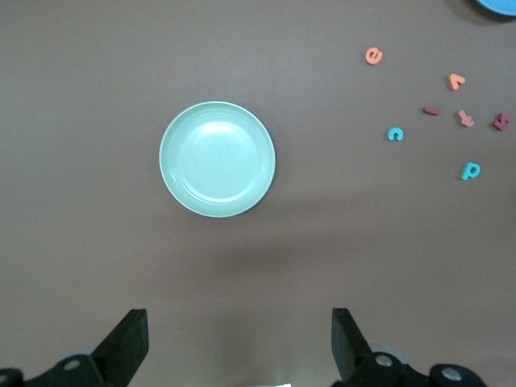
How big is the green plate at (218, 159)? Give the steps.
True size ≈ 19.6 cm
Opposite edges: (159, 165), (274, 153)
Apparent size = √((274 - 159)² + (165 - 153)²) = 116 px
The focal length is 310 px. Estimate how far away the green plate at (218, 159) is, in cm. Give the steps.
Distance from the camera = focal length · true size / apparent size = 310 · 19.6 / 116 = 52.4 cm
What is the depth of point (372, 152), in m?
0.55
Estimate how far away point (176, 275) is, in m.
0.60
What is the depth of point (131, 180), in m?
0.56
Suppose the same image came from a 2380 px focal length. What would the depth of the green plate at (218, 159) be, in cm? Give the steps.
Distance from the camera = focal length · true size / apparent size = 2380 · 19.6 / 116 = 402.1 cm
